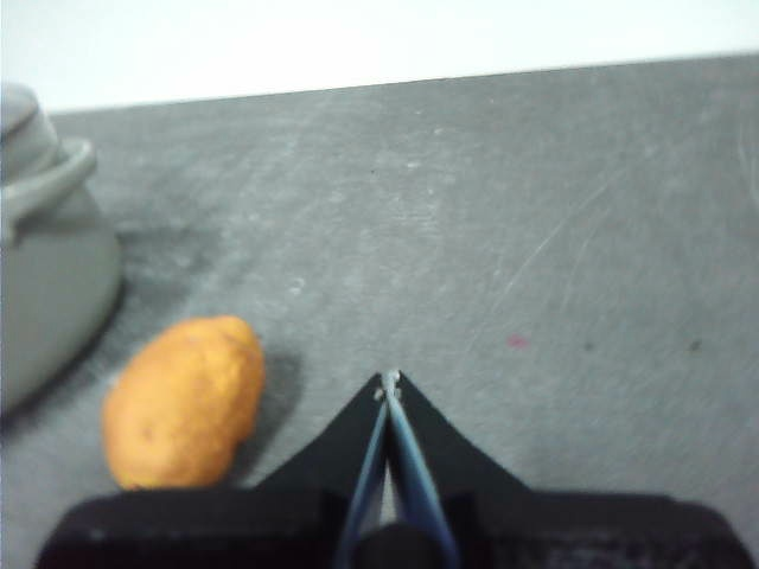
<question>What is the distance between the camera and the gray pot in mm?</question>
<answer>Estimated at 301 millimetres.</answer>
